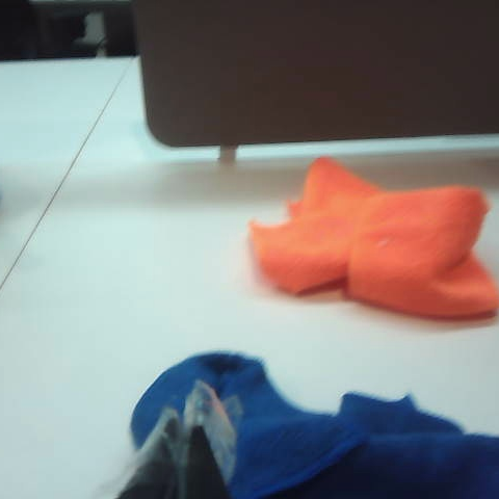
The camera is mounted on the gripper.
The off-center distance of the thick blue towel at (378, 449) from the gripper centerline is 0.075 m right.
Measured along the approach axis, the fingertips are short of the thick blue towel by 0.078 m.
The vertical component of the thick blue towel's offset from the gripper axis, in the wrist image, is 0.101 m down.
